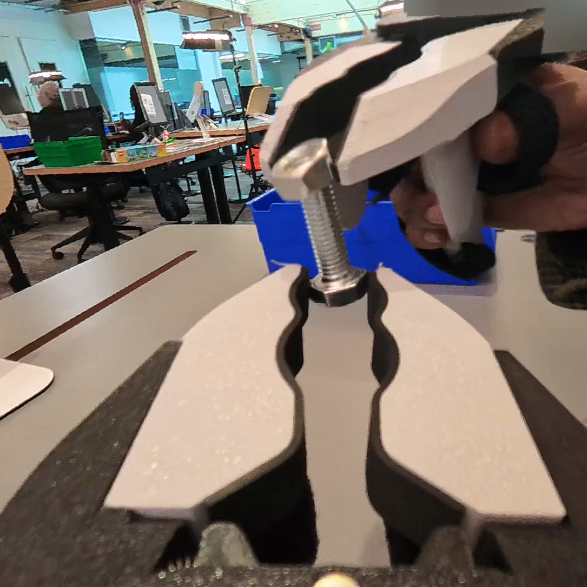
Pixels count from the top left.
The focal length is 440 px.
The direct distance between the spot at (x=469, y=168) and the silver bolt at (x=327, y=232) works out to 6 cm.
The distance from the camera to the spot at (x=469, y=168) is 14 cm.
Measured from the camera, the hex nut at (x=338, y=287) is 13 cm away.
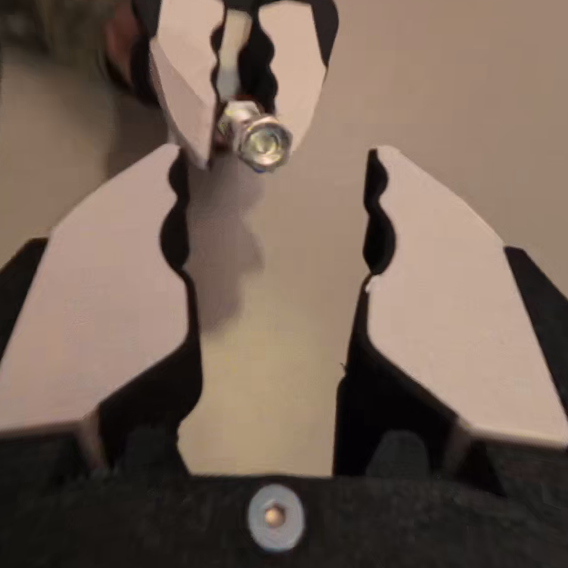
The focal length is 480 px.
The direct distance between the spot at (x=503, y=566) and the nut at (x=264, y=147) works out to 12 cm.
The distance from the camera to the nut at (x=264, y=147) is 14 cm.
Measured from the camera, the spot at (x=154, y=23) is 17 cm away.
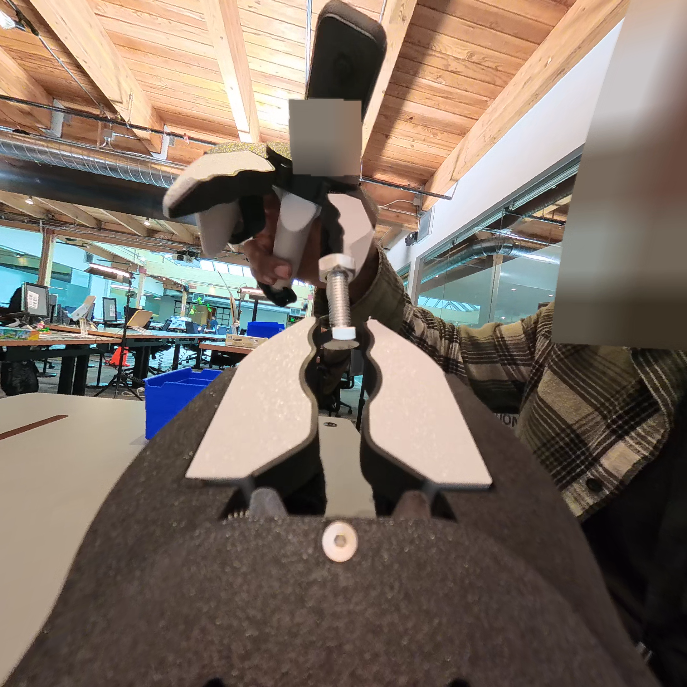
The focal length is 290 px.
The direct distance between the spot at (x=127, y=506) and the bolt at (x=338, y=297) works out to 10 cm.
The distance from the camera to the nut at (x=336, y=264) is 13 cm.
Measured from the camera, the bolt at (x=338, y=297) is 13 cm away.
